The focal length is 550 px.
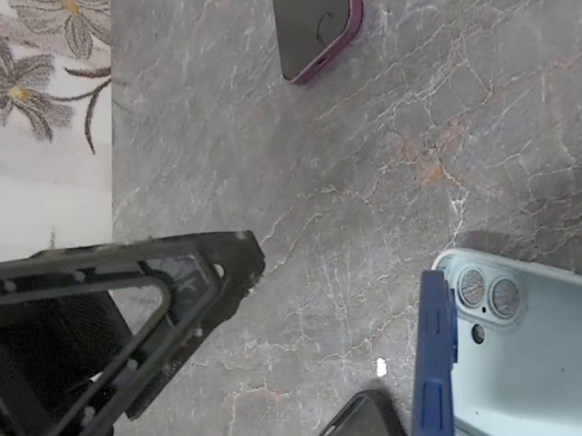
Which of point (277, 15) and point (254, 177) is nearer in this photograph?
point (277, 15)

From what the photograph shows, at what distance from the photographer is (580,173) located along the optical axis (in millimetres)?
181

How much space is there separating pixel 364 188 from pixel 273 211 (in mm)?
95

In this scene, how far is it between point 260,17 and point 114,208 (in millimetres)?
336

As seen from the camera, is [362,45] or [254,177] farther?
[254,177]

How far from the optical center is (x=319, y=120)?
0.329 m

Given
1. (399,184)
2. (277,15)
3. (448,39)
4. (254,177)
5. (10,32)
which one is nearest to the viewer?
(448,39)

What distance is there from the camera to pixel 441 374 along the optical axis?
108mm

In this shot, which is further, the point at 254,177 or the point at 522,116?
the point at 254,177

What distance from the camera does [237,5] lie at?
0.427 meters

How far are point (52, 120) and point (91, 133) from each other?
3.7 cm

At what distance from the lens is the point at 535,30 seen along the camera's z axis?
0.204m

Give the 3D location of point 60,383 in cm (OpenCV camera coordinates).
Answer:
(-6.7, 4.9, 18.7)

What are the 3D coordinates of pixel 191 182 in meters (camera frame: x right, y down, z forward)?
(-0.072, -0.023, 0.487)

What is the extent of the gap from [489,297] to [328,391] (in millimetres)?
127

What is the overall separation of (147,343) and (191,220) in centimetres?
31.7

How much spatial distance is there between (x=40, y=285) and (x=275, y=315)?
0.666ft

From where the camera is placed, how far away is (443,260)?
0.236 meters

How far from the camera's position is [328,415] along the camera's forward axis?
306 mm

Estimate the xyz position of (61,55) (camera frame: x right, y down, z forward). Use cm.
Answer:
(-23.1, -15.7, 71.4)

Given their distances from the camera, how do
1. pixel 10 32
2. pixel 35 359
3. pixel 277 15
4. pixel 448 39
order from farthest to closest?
1. pixel 10 32
2. pixel 277 15
3. pixel 448 39
4. pixel 35 359

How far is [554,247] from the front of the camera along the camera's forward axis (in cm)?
18.8

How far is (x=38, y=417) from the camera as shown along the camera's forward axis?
172 millimetres
